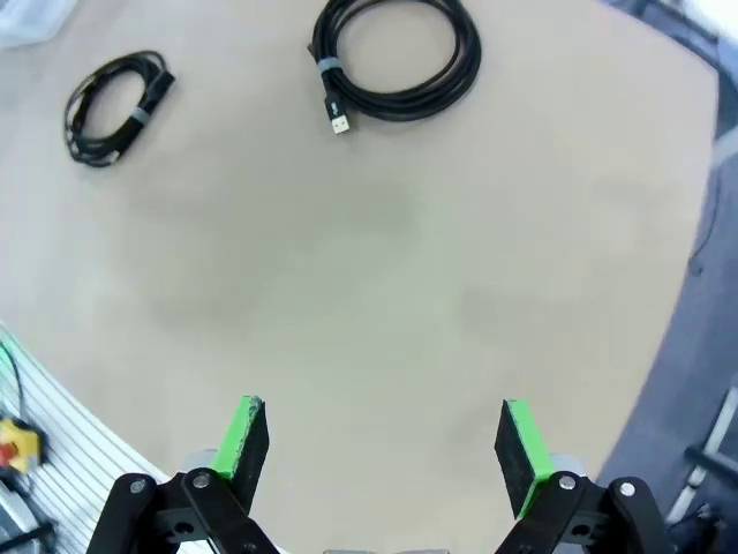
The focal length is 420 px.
**Question:** Find the depth of pixel (x=260, y=109). I need it in cm.
**Answer:** 34

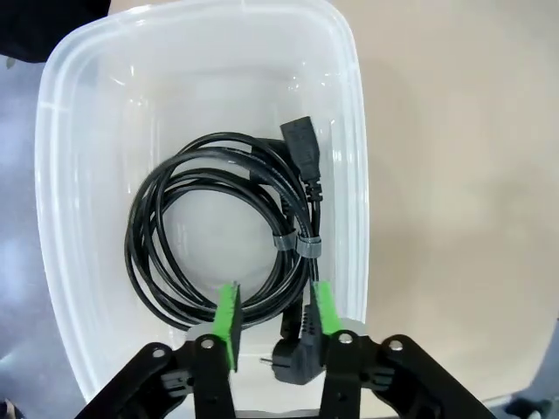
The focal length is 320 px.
**Question:** Find the depth of pixel (x=155, y=135). I need it in cm.
**Answer:** 27

